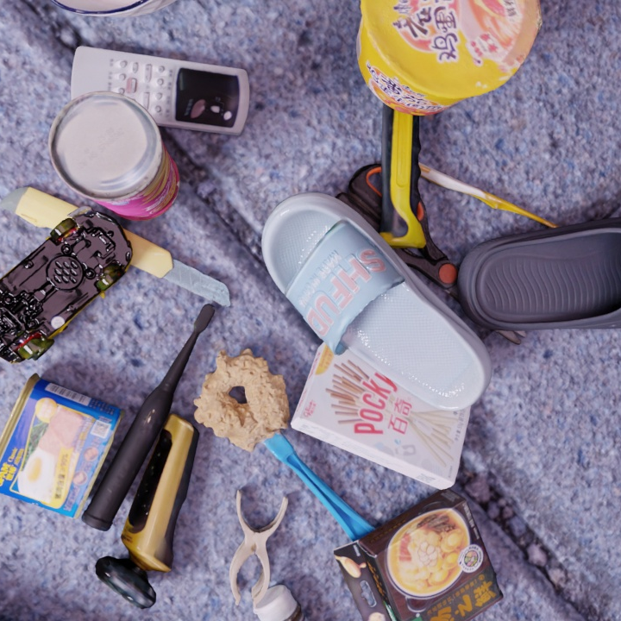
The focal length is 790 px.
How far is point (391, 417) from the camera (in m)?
0.712
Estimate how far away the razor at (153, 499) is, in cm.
69.4
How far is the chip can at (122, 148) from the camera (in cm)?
59.6
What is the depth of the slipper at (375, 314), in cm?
68.7
